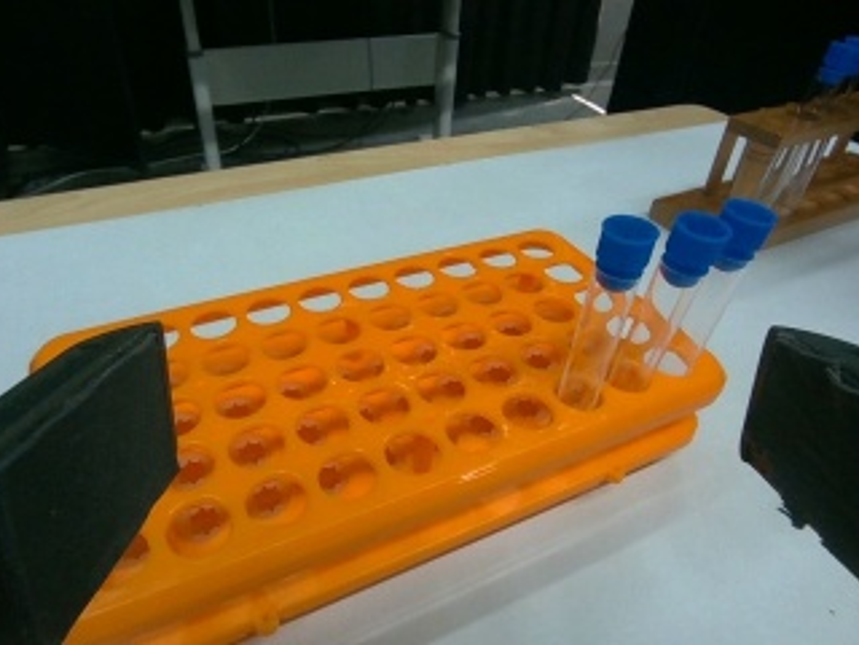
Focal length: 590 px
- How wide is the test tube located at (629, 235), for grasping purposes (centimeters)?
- 1.4 cm
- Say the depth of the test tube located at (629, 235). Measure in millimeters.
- 170 mm
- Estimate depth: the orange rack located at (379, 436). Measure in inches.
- 7.5 in
